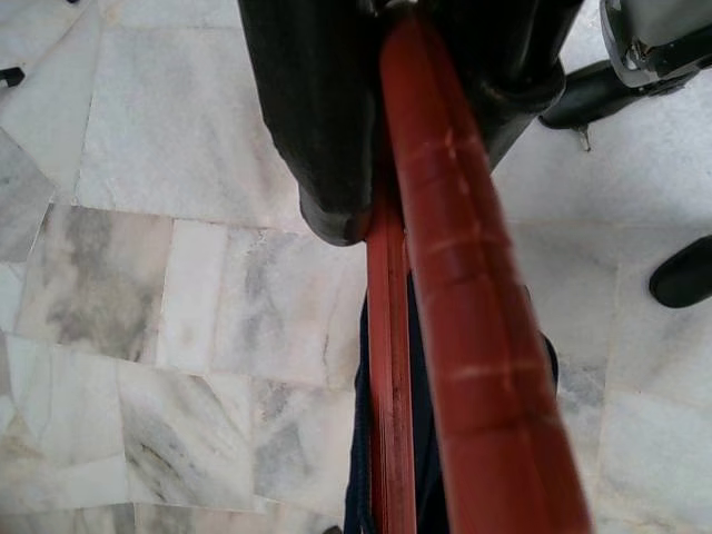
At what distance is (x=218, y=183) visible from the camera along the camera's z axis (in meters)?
0.747

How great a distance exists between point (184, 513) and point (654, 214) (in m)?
1.021

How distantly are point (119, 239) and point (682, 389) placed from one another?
0.949 m

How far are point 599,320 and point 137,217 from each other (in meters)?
0.782

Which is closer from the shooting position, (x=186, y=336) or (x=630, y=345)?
(x=630, y=345)

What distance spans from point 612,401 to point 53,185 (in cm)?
103.7

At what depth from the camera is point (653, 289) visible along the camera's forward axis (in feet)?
1.950

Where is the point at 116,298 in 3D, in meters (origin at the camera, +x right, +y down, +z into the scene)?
(-0.465, 0.051, 0.856)

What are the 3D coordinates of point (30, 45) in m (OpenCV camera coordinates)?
(-0.586, -0.409, 0.796)

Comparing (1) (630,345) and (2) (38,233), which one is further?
(2) (38,233)

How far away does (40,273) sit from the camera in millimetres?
894

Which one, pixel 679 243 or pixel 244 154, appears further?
pixel 244 154

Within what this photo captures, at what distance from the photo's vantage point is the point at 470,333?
0.054 metres

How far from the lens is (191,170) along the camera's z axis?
75.6 centimetres

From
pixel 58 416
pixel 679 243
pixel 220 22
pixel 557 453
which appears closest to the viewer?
pixel 557 453

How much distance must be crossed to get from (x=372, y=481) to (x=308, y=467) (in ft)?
2.613

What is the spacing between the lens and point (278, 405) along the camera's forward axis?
31.90 inches

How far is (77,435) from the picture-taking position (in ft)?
3.167

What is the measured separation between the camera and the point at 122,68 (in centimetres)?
75.4

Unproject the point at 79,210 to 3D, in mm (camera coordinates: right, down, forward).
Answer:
(-525, -117, 837)

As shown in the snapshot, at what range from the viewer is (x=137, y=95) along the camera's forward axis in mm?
757

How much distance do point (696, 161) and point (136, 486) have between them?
1.157 m

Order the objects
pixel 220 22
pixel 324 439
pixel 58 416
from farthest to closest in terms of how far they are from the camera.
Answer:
pixel 58 416 > pixel 324 439 > pixel 220 22
